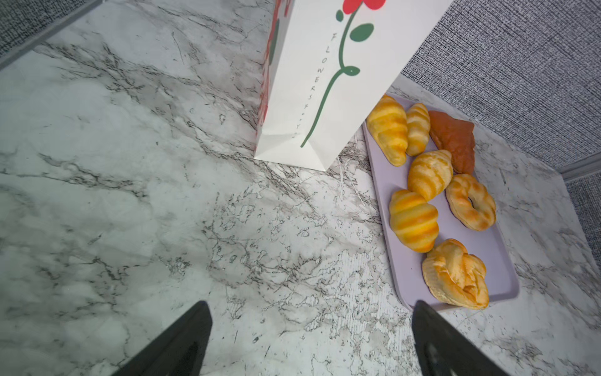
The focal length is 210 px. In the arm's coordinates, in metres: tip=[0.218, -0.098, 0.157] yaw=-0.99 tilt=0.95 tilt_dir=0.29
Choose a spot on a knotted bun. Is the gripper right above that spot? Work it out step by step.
Knotted bun: at (455, 274)
Going straight down, the gripper lands at: (254, 303)
Gap right in the image ~ 0.257 m
Gap up in the image ~ 0.030 m
Image right, in the arm's axes = (cos(yaw), sin(yaw)) = (cos(-0.99), sin(-0.99)) = (0.549, -0.836)
Image up, in the arm's axes = (-sin(yaw), cos(yaw)) = (0.836, 0.549)
Move = gap right * image right + gap up * image up = 0.257 * (0.549, -0.836) + 0.030 * (0.836, 0.549) = (0.166, -0.198) m
Target = tip + move = (0.218, -0.098) + (0.166, -0.198) = (0.384, -0.296) m
Distance to move = sqrt(0.166**2 + (-0.198)**2) = 0.258 m
Lined up (within 0.02 m)? 0.258 >= 0.02, so no
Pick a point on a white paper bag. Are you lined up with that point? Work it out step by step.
White paper bag: at (326, 80)
Going straight down, the gripper lands at: (254, 303)
Gap right in the image ~ 0.028 m
Gap up in the image ~ 0.178 m
Image right, in the arm's axes = (cos(yaw), sin(yaw)) = (cos(-0.99), sin(-0.99)) = (0.549, -0.836)
Image up, in the arm's axes = (-sin(yaw), cos(yaw)) = (0.836, 0.549)
Move = gap right * image right + gap up * image up = 0.028 * (0.549, -0.836) + 0.178 * (0.836, 0.549) = (0.164, 0.074) m
Target = tip + move = (0.218, -0.098) + (0.164, 0.074) = (0.382, -0.024) m
Distance to move = sqrt(0.164**2 + 0.074**2) = 0.180 m
Lined up (within 0.02 m)? 0.180 >= 0.02, so no
